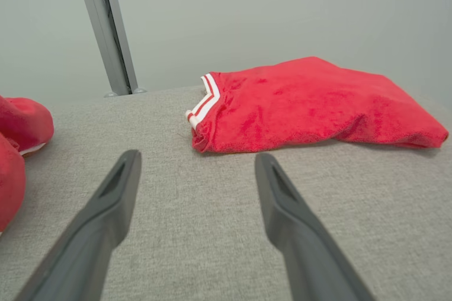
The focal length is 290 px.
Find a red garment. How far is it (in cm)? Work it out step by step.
Location: (301, 101)
Edge pixels: (195, 106), (414, 101)
Size in pixels = √((414 − 195)² + (106 − 101)²) = 219 px
Real size ≈ 20.4 cm
Distance from the camera = focal length × real size / size in pixels = 290 × 20.4 / 219 = 27.0 cm
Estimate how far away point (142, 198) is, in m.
0.22
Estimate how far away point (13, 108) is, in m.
0.23
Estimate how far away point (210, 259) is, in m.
0.18
